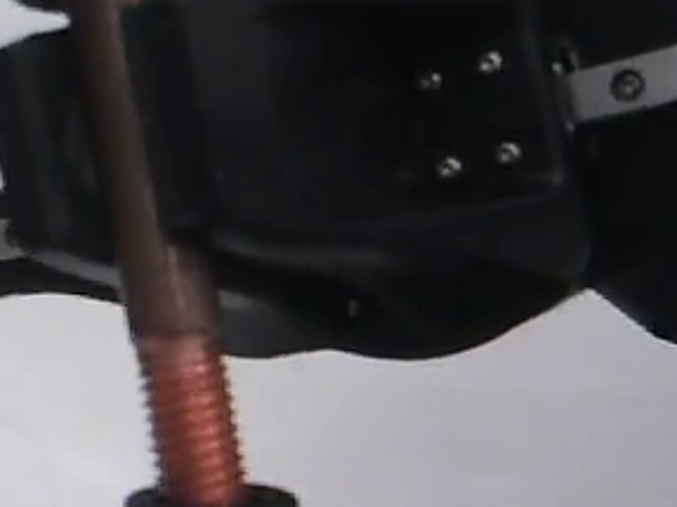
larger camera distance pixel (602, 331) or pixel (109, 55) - pixel (602, 331)
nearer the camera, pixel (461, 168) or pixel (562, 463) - pixel (461, 168)
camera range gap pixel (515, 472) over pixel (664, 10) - 49.6 cm
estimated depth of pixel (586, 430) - 66.2 cm
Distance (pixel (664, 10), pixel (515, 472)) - 52.3 cm
